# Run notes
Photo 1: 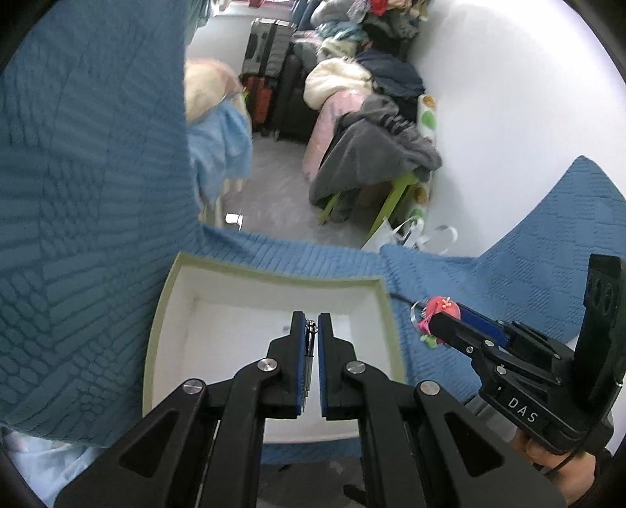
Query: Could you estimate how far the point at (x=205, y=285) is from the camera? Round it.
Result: 0.27 m
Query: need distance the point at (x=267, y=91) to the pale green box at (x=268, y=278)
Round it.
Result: 1.50 m
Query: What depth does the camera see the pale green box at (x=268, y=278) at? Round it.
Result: 0.26 m
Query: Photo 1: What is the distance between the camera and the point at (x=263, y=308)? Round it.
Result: 0.33 m
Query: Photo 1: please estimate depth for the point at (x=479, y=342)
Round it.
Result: 0.12 m
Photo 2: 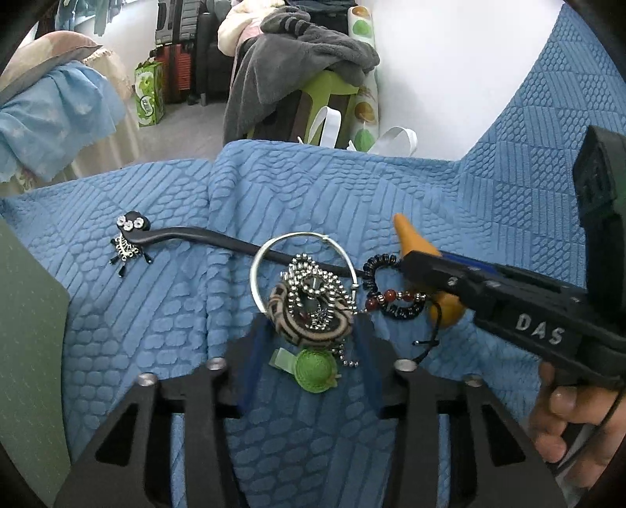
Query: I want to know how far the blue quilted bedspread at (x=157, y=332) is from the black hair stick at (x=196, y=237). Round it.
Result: 0.06 m
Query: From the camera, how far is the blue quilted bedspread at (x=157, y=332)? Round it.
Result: 0.11 m
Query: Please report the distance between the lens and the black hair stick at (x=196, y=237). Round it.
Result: 0.14 m
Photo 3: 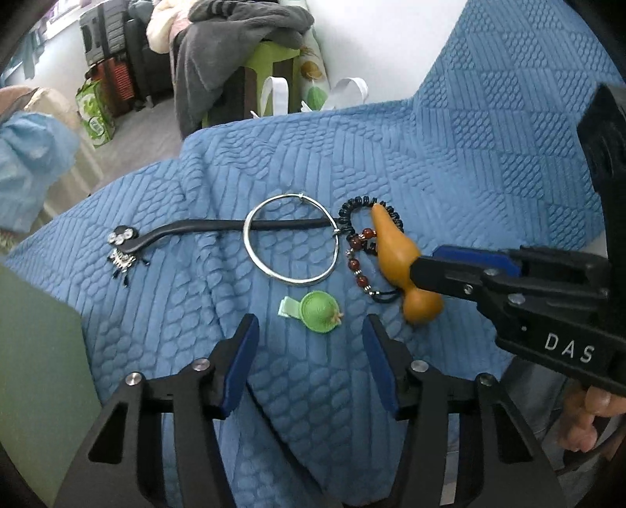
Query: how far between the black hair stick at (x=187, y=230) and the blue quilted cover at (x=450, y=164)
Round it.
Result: 0.31 m
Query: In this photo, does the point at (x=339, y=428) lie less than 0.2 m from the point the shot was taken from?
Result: yes
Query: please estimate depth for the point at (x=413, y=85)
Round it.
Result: 0.39 m
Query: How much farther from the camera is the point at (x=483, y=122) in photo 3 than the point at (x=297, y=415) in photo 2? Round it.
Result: 0.12 m
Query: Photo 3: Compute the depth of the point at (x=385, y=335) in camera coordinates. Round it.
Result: 0.09 m
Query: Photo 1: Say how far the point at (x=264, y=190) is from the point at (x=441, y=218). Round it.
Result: 0.84 m
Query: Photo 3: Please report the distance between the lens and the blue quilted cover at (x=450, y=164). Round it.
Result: 0.26 m
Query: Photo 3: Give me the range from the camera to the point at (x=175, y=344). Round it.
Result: 0.12 m
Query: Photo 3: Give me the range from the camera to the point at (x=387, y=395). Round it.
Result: 0.07 m
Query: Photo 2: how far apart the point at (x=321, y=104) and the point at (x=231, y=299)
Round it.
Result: 0.57 m
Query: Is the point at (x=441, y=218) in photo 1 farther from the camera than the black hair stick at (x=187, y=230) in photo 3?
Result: yes
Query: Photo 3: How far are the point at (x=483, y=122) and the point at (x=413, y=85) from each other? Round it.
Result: 0.25 m
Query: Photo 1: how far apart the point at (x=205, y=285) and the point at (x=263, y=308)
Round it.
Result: 0.09 m
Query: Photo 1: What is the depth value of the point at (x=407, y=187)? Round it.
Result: 0.95 m
